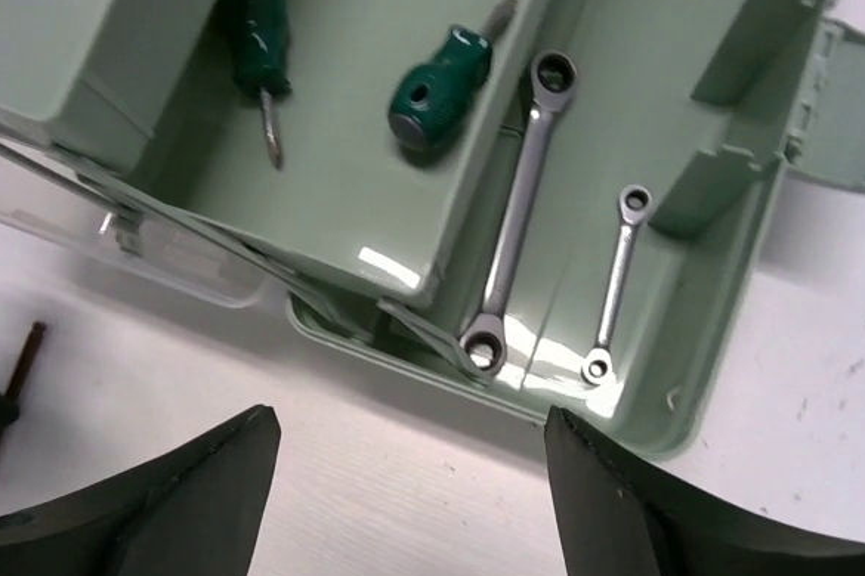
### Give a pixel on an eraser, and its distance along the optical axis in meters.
I can't answer that: there isn't an eraser in the photo.

### Find a long wrench and give the pixel.
(518, 217)

### Any short wrench in view? Answer yes or no.
Yes

